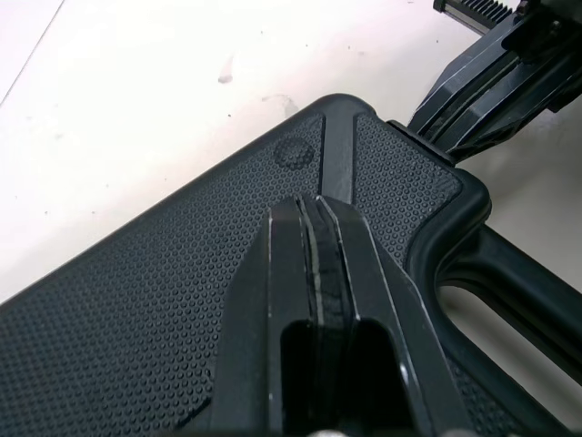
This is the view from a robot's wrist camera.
1. Is pixel (22,380) nearer the camera than pixel (297,238), or is it the reverse?
Pixel (297,238)
2. How much distance separates the camera from pixel (149,224)? Round it.
About 11 centimeters
3. Guess how far pixel (412,299) is from the lens. Round it.
About 6 centimeters
